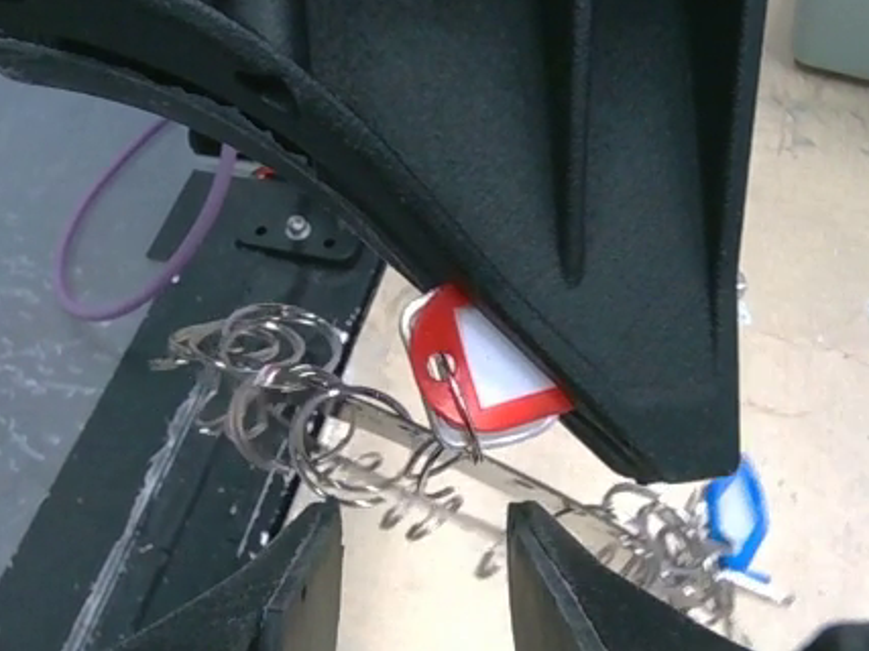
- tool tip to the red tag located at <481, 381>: 3cm
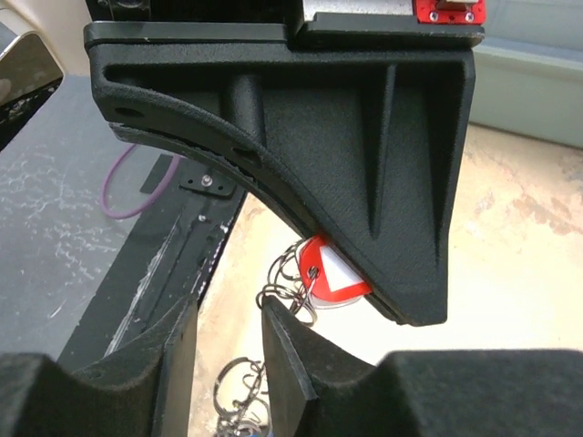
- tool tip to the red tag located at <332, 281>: 4cm
